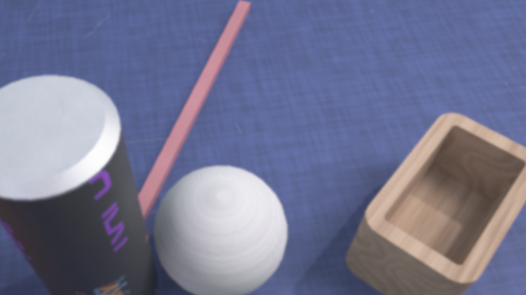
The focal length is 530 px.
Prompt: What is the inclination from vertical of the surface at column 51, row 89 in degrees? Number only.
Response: 90

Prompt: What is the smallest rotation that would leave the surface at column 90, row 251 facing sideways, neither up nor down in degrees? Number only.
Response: 0

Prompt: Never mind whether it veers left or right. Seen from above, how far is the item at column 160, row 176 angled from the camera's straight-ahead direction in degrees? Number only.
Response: 12

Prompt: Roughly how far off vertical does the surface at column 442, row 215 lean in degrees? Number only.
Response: 90

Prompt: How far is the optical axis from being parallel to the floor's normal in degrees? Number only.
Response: 39

